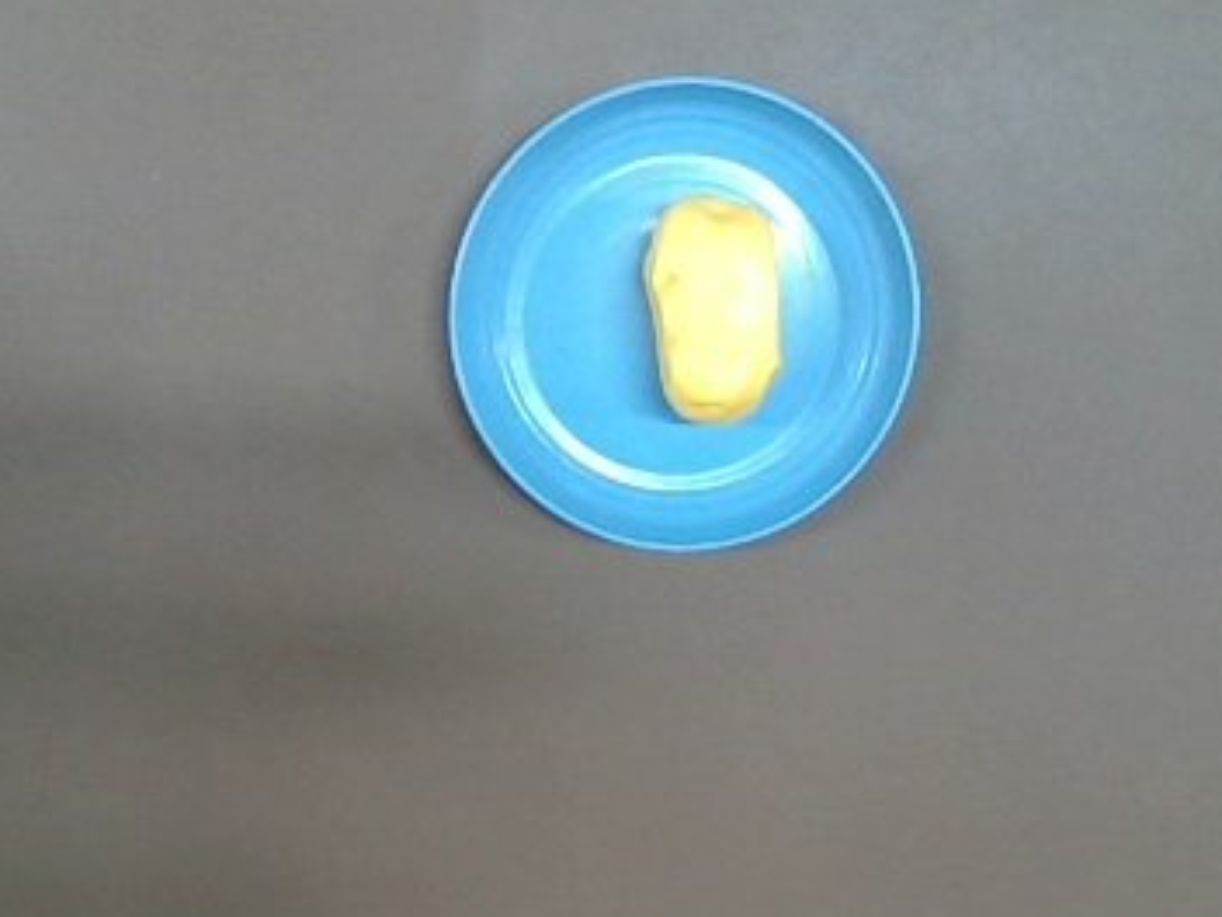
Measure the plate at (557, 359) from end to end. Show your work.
Real span ≈ 19.8 cm
Edges: (517, 482), (853, 146)
Apparent span = √((853 − 517)² + (482 − 146)²) = 475 px
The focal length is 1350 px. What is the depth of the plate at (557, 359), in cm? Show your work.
Depth = focal length × real span / apparent span = 1350 × 19.8 / 475 = 56.3 cm
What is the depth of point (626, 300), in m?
0.577
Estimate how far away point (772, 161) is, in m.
0.559
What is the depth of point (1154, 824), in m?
0.619
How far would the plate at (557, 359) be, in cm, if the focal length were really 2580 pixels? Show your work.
Depth = focal length × real span / apparent span = 2580 × 19.8 / 475 = 107.5 cm
